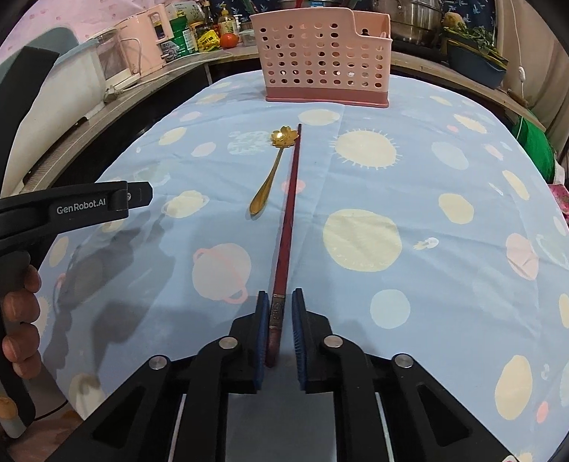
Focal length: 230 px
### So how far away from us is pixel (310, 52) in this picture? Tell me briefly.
Around 23.7 centimetres.

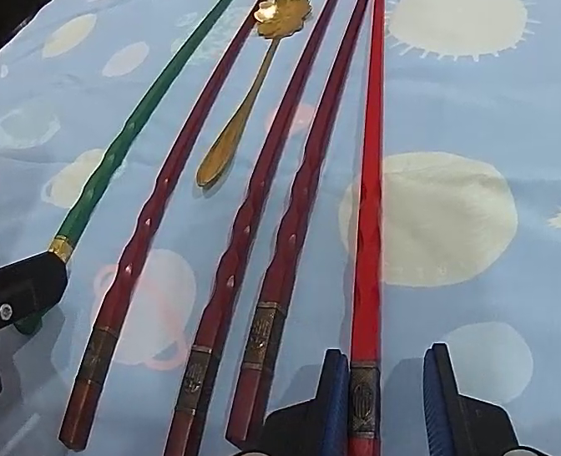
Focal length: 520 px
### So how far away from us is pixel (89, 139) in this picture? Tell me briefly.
Around 23.3 centimetres.

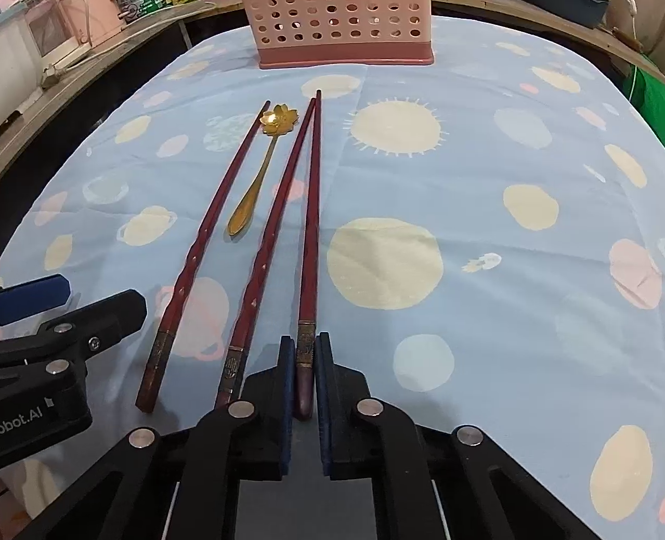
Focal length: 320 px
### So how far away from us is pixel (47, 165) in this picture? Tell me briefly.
Around 42.9 centimetres.

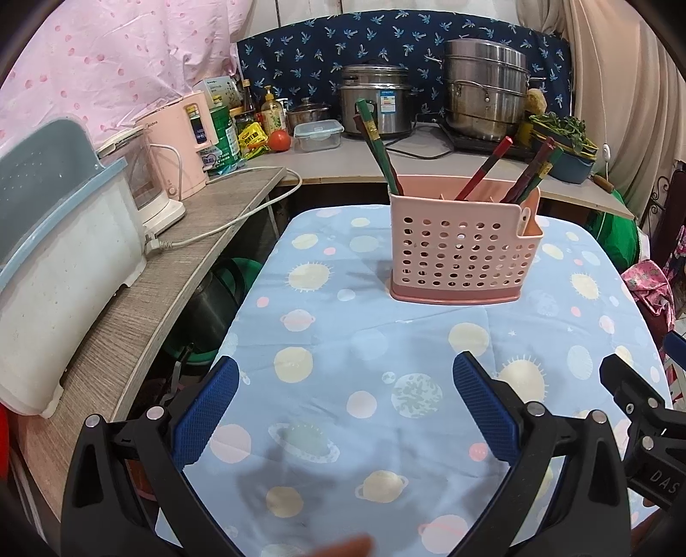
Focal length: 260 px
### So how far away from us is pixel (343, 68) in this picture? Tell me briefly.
Around 65.8 centimetres.

